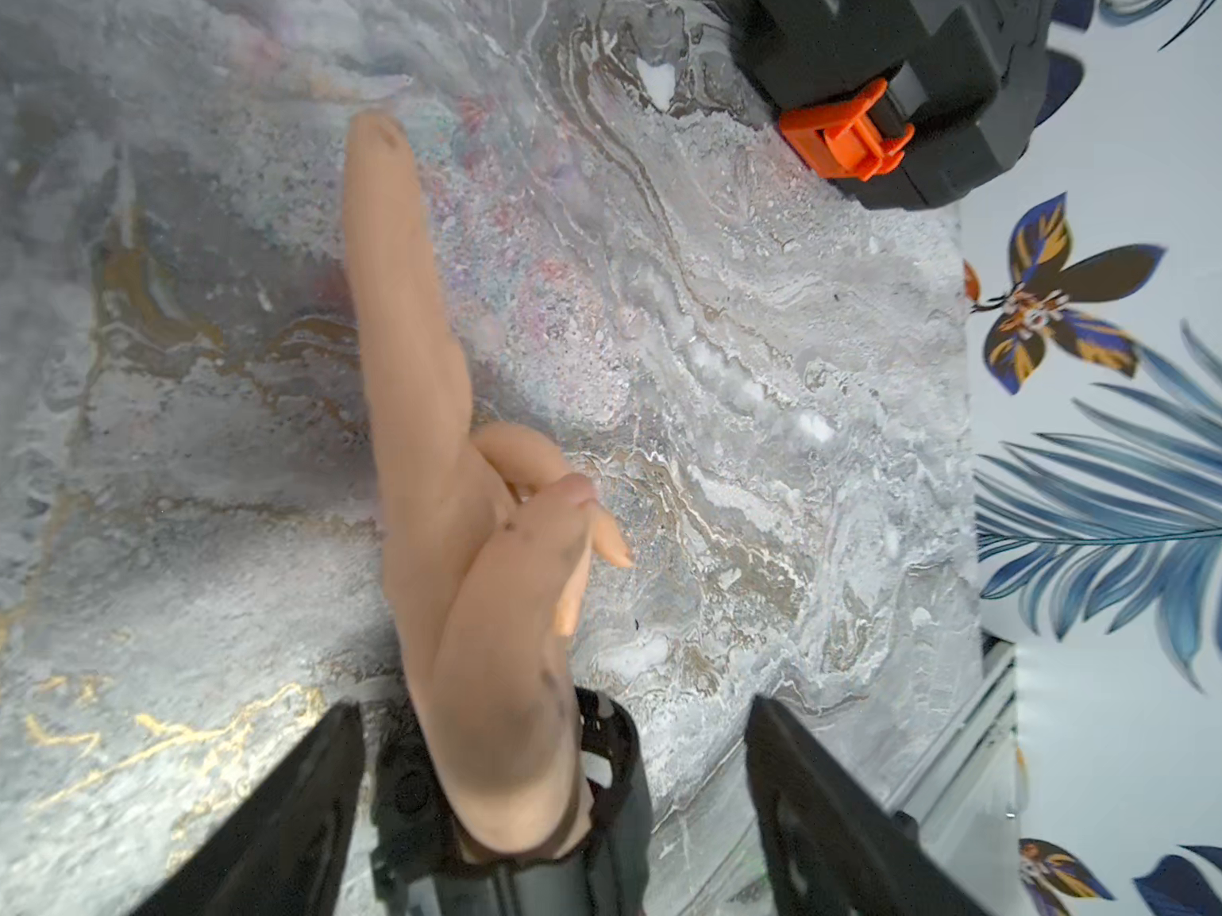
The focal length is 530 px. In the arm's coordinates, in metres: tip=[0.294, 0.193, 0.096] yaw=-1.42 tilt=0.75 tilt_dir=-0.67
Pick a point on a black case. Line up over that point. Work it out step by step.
Black case: pixel (942, 28)
Spot straight below the gripper: (407, 605)
Error right in the picture ≈ 0.190 m
Error up in the picture ≈ 0.205 m
Picture right, in the arm's axes = (cos(yaw), sin(yaw)) = (cos(-1.42), sin(-1.42)) = (0.150, -0.989)
Picture up, in the arm's axes = (-sin(yaw), cos(yaw)) = (0.989, 0.150)
Move = error right × picture right + error up × picture up = 0.190 × (0.150, -0.989) + 0.205 × (0.989, 0.150) = (0.231, -0.157) m
New position = tip + move = (0.294, 0.193) + (0.231, -0.157) = (0.525, 0.036) m
Length of the move = √(0.231² + (-0.157)²) = 0.279 m
Lined up already (within 0.02 m)? 0.279 ≥ 0.02, so no
